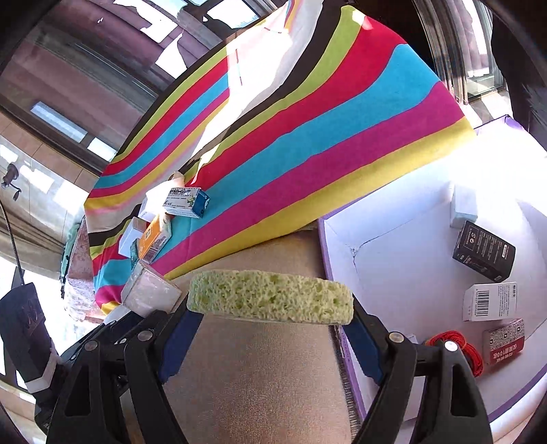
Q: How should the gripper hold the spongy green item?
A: Gently, without squeezing it too hard.
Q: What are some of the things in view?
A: Striped cloth, white bin, small boxes, black gripper
Q: In this image, is the green sponge near [271, 299] over 200 millimetres away from the camera? True or false?
A: False
Q: Given the spot at pixel [370, 115] and the spot at pixel [417, 269], return the one closer to the camera.
A: The spot at pixel [370, 115]
Q: depth from camera for the white tray near [393, 253]
[millimeters]
A: 243 millimetres
Q: Pick the nearer of the spot at pixel [182, 261] and the spot at pixel [139, 330].
A: The spot at pixel [139, 330]
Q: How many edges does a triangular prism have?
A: A triangular prism has nine edges.
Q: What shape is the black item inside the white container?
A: A rectangular block
